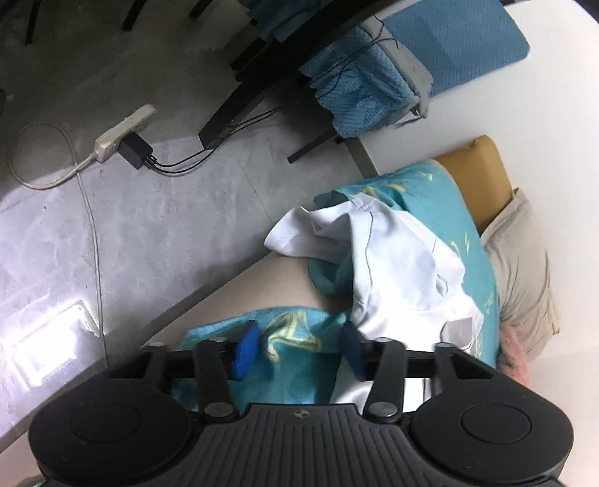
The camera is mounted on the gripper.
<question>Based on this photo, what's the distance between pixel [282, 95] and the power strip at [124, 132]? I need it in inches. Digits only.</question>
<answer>25</answer>
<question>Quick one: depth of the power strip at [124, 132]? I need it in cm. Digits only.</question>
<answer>42</answer>
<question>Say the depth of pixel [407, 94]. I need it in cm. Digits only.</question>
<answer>55</answer>
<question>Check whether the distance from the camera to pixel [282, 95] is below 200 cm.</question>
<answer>yes</answer>
